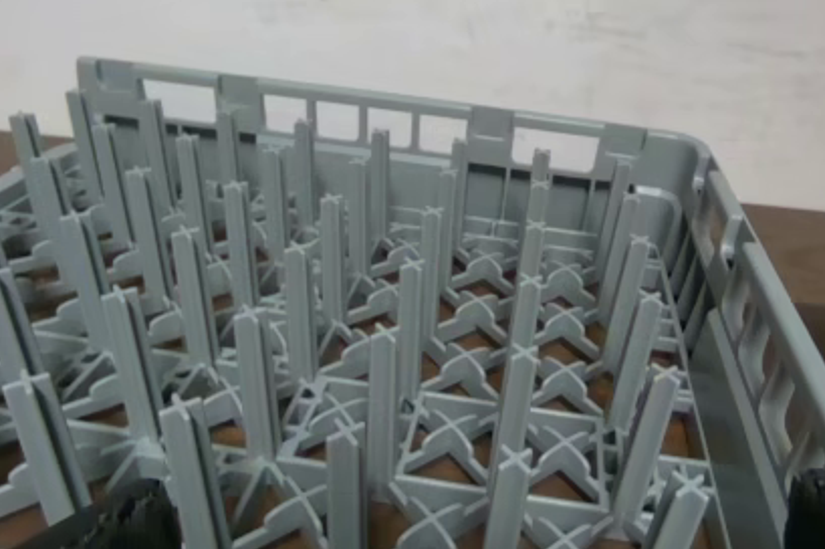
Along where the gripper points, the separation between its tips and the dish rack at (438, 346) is 25 centimetres.
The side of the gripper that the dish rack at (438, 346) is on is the left.
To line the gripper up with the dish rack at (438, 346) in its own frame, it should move 2 centimetres to the left and 12 centimetres down.
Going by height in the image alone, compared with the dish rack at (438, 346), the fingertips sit lower.
